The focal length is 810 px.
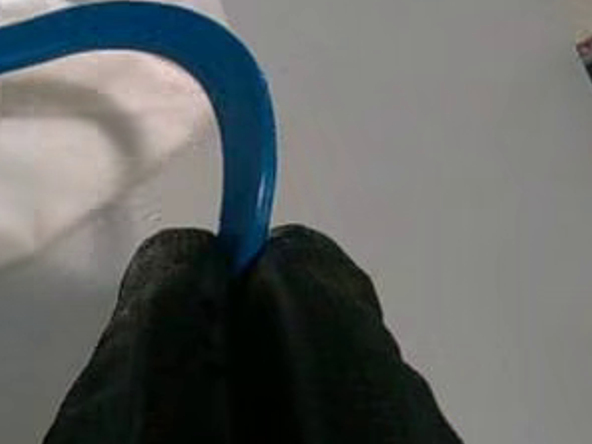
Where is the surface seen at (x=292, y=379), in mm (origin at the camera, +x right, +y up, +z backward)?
(-1, -13, -70)

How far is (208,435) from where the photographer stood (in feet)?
0.211

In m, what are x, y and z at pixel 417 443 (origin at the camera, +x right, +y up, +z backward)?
(0.009, -0.017, -0.066)

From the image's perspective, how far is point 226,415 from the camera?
6.7 cm

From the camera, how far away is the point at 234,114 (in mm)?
93

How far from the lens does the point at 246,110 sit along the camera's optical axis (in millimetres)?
93

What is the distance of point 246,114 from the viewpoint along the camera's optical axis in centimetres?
9.3

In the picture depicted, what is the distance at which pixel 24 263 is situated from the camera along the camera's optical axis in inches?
5.03

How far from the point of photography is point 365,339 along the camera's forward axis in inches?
2.94

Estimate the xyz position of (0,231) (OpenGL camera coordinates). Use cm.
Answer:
(-4.7, -0.2, -12.5)

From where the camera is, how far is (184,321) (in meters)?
0.073

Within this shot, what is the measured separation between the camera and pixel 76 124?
14.1cm
